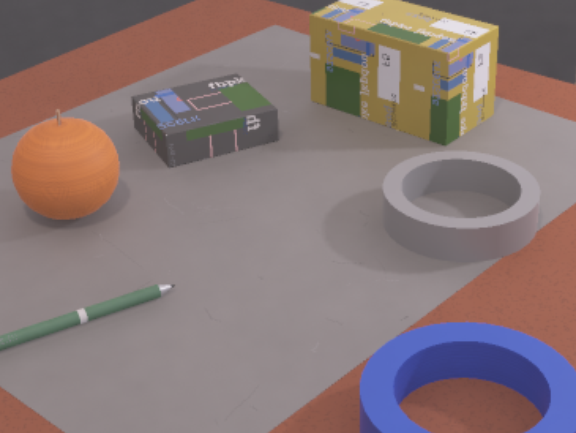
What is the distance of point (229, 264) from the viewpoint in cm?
70.3

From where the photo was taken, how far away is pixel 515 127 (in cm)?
84.9

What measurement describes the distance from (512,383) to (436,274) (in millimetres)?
110

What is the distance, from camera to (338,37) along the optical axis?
85.0 cm

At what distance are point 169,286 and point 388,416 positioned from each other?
184 mm

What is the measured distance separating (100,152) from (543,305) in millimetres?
289

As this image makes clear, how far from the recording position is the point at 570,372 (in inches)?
22.31

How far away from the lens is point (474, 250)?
2.270 ft

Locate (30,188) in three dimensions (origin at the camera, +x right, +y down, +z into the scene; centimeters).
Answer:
(-16.0, -1.7, 72.2)

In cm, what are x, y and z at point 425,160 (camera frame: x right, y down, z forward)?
(9.1, -3.7, 75.9)

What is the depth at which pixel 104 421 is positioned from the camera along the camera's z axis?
58.4cm

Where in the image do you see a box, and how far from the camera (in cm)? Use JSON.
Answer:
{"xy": [204, 119], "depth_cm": 81.5}

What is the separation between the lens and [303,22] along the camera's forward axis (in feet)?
3.42

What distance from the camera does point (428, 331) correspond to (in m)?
0.60
